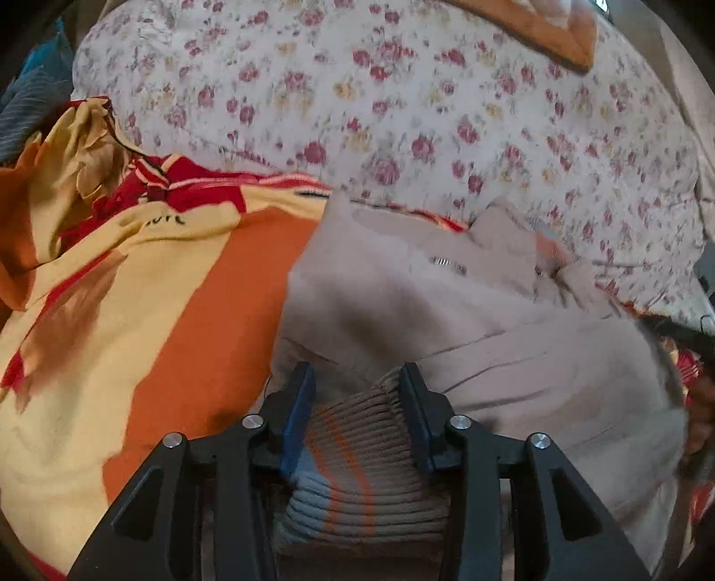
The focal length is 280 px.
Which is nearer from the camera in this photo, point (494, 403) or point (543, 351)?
point (494, 403)

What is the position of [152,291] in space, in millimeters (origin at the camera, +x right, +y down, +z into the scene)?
(-122, -5, 129)

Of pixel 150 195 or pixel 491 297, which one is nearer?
pixel 491 297

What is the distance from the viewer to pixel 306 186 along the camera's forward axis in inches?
9.70

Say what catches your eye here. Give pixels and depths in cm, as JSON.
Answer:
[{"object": "orange-and-yellow blanket", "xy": [148, 322], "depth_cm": 11.7}, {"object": "floral bedsheet", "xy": [402, 116], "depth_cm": 23.5}]

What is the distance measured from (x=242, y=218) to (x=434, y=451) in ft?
0.661

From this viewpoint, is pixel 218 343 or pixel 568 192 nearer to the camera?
pixel 218 343

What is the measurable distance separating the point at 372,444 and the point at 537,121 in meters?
0.387

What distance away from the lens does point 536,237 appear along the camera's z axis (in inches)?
10.14

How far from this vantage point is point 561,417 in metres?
0.121

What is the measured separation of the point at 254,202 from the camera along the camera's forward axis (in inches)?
8.91

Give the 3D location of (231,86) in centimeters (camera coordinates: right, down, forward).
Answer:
(-14.4, -24.3, 21.8)

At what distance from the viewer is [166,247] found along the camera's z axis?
15.3 centimetres

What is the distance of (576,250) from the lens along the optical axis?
27.8 centimetres

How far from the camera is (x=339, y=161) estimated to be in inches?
9.92

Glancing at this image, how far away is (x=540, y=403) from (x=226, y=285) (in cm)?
20.0

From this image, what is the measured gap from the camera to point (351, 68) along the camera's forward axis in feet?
0.716

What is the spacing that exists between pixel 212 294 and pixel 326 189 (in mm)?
159
